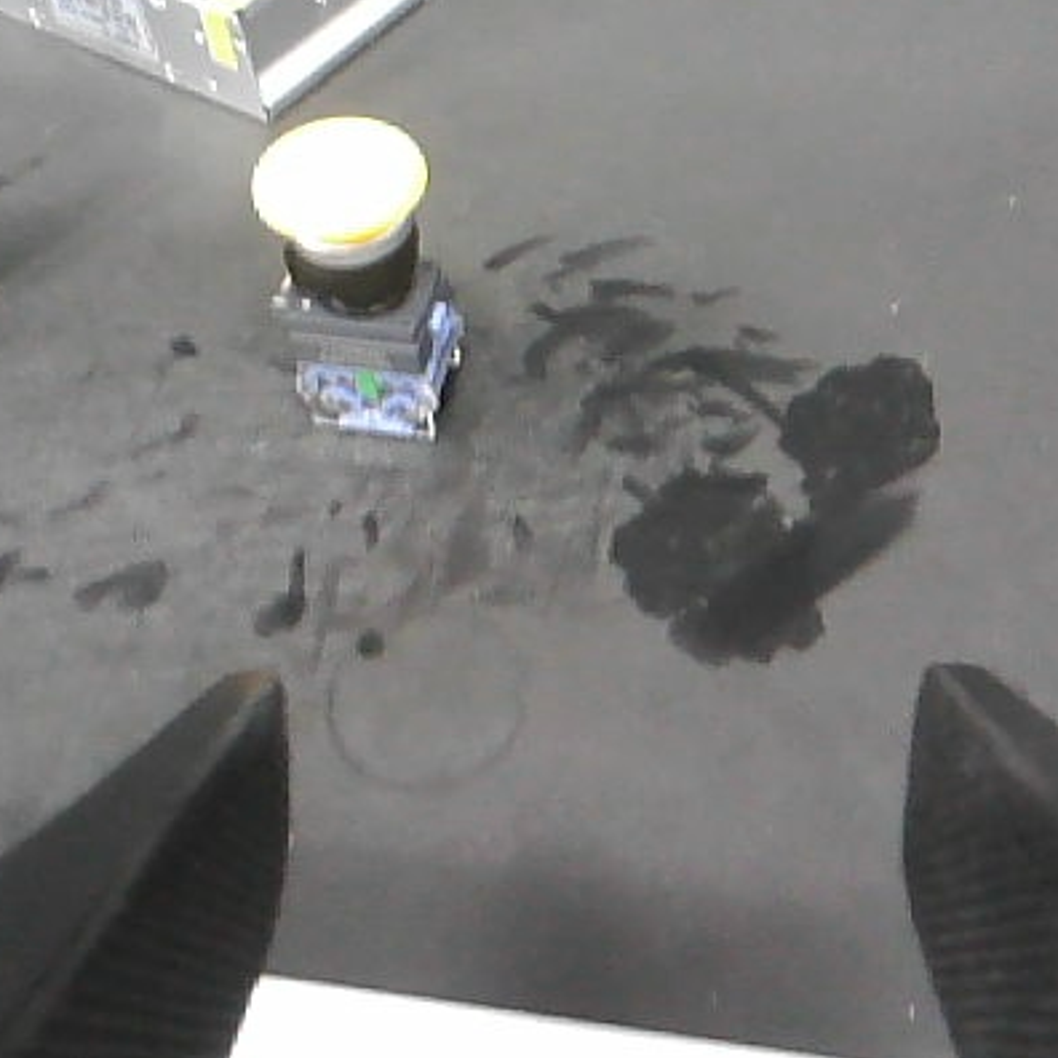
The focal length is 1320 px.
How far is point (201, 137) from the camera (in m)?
0.427
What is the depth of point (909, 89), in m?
0.434
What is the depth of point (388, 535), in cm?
32.3
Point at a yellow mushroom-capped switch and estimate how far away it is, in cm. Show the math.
Location: (343, 183)
Edge pixels: (254, 204), (425, 162)
Apparent size = sqrt((425 - 254)^2 + (204 - 162)^2) = 176 px
Actual size: about 3.9 cm
Distance = focal length * actual size / apparent size = 1320 * 3.9 / 176 = 29.2 cm
